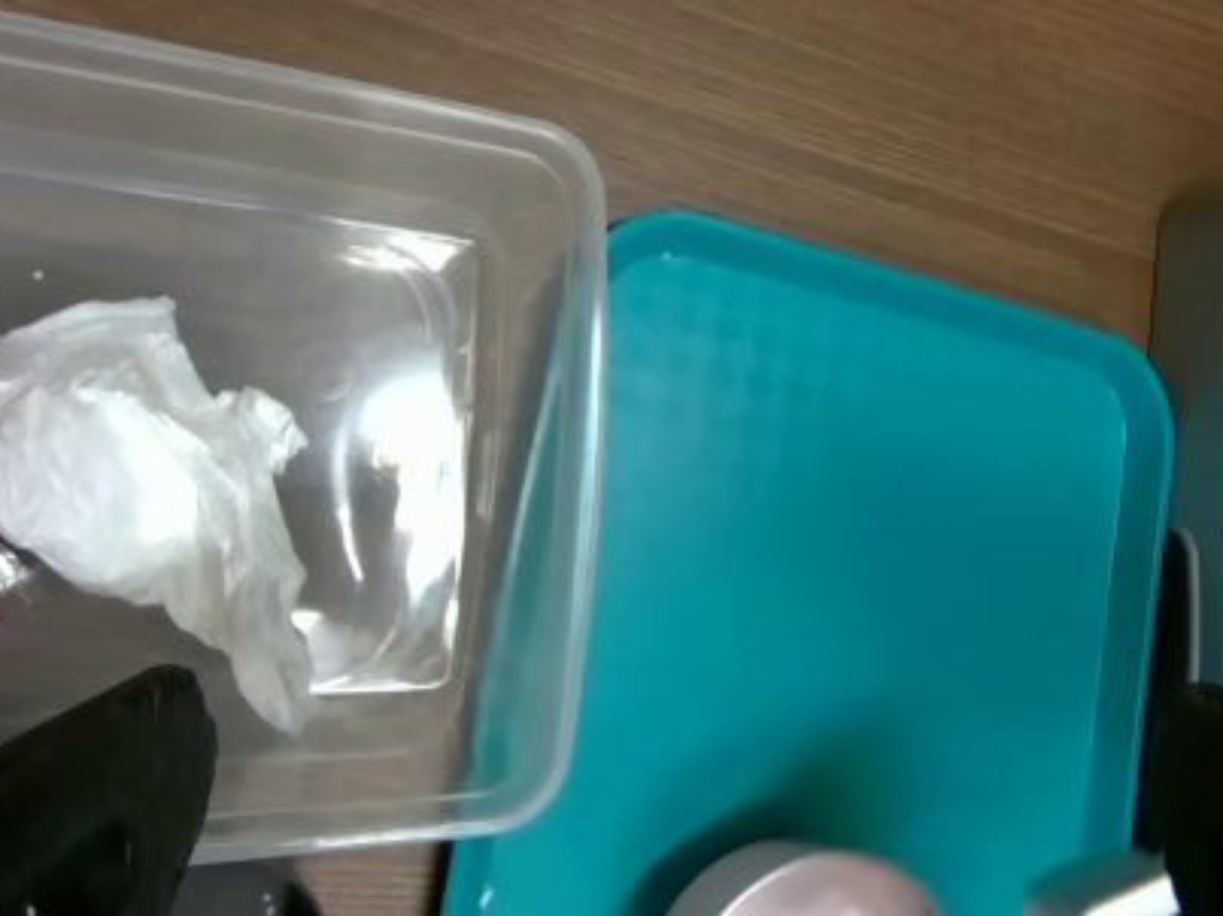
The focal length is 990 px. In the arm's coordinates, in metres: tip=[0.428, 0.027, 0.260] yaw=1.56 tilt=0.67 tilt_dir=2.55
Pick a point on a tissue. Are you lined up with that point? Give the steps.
Tissue: at (80, 444)
Going straight down, the gripper lands at: (376, 534)
Gap right in the image: about -0.082 m
Gap up in the image: about 0.029 m
Image right, in the arm's axes = (cos(yaw), sin(yaw)) = (cos(1.56), sin(1.56)) = (0.011, 1.000)
Image up, in the arm's axes = (-sin(yaw), cos(yaw)) = (-1.000, 0.011)
Move = gap right * image right + gap up * image up = -0.082 * (0.011, 1.000) + 0.029 * (-1.000, 0.011) = (-0.030, -0.082) m
Goal = tip + move = (0.428, 0.027) + (-0.030, -0.082) = (0.398, -0.055) m
Distance to move = sqrt((-0.030)^2 + (-0.082)^2) = 0.087 m
Lined up (within 0.02 m)? 0.087 >= 0.02, so no
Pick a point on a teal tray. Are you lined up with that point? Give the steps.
Teal tray: at (887, 456)
Going straight down, the gripper lands at: (376, 534)
Gap right in the image: about 0.207 m
Gap up in the image: about 0.029 m
Image right, in the arm's axes = (cos(yaw), sin(yaw)) = (cos(1.56), sin(1.56)) = (0.011, 1.000)
Image up, in the arm's axes = (-sin(yaw), cos(yaw)) = (-1.000, 0.011)
Move = gap right * image right + gap up * image up = 0.207 * (0.011, 1.000) + 0.029 * (-1.000, 0.011) = (-0.027, 0.207) m
Goal = tip + move = (0.428, 0.027) + (-0.027, 0.207) = (0.401, 0.234) m
Distance to move = sqrt((-0.027)^2 + 0.207^2) = 0.209 m
Lined up (within 0.02 m)? 0.209 >= 0.02, so no
